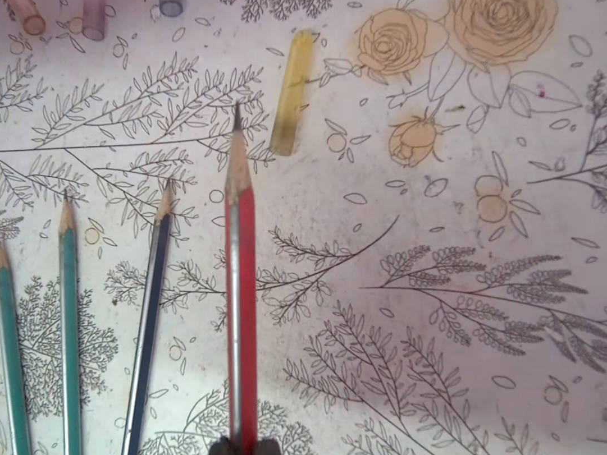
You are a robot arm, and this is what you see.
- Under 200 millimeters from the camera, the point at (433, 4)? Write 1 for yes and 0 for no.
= 1
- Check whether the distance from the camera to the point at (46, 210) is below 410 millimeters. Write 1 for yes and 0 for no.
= 1
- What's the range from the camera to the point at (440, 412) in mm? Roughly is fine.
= 154
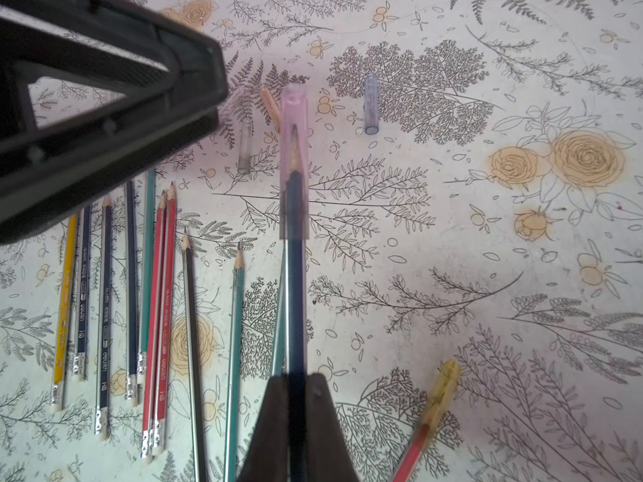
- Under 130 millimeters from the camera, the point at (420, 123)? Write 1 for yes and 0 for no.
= 0
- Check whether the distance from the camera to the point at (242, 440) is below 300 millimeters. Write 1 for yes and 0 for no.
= 1
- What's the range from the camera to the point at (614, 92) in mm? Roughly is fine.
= 216
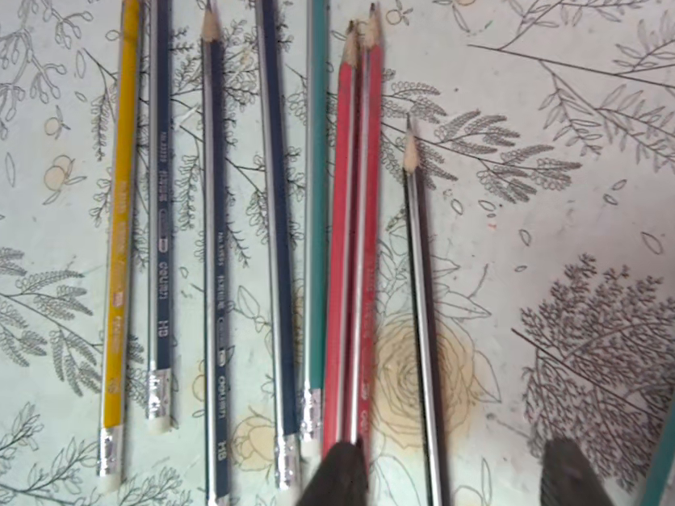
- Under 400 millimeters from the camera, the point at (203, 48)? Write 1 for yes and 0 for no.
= 1
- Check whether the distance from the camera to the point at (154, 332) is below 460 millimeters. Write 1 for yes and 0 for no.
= 1
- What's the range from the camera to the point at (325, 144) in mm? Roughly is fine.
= 195
